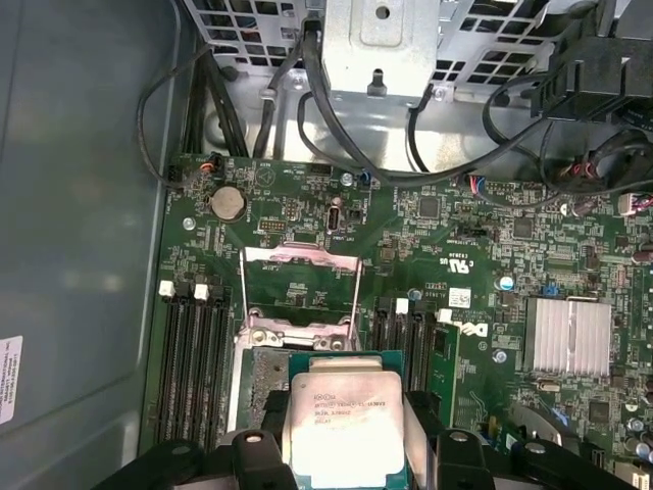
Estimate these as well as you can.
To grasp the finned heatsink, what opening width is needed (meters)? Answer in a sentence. Measured across, the finned heatsink comes to 0.046 m.
